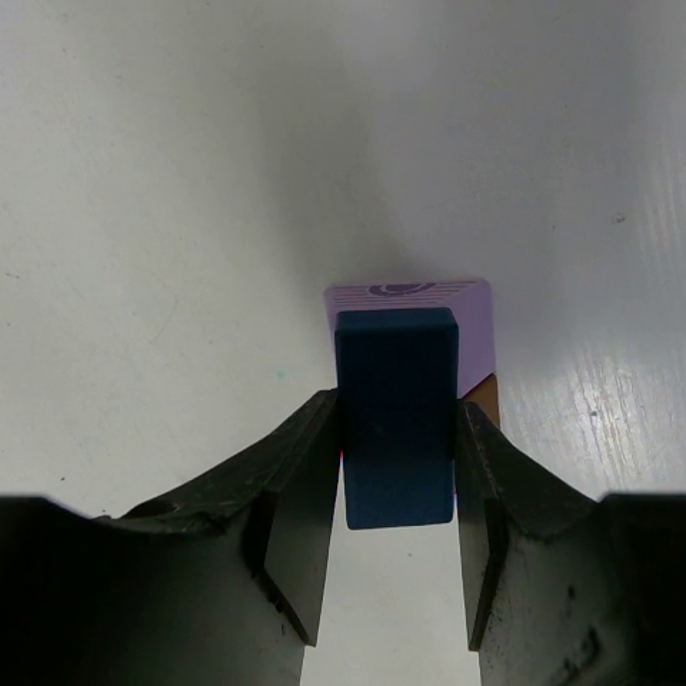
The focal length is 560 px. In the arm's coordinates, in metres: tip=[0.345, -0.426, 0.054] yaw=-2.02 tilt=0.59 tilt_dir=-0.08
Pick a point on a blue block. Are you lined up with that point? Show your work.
Blue block: pixel (396, 415)
Where the gripper would land: (397, 410)
Offset right in the picture ≈ 0.002 m
Offset up in the picture ≈ 0.003 m
Picture right, in the arm's axes = (cos(yaw), sin(yaw)) = (cos(-2.02), sin(-2.02)) = (-0.434, -0.901)
Picture up, in the arm's axes = (-sin(yaw), cos(yaw)) = (0.901, -0.434)
Move = offset right * picture right + offset up * picture up = 0.002 * (-0.434, -0.901) + 0.003 * (0.901, -0.434) = (0.002, -0.003) m
Goal = tip + move = (0.345, -0.426) + (0.002, -0.003) = (0.347, -0.429) m
Distance to move = sqrt(0.002^2 + (-0.003)^2) = 0.004 m
Lined up (within 0.02 m)? 0.004 < 0.02, so yes
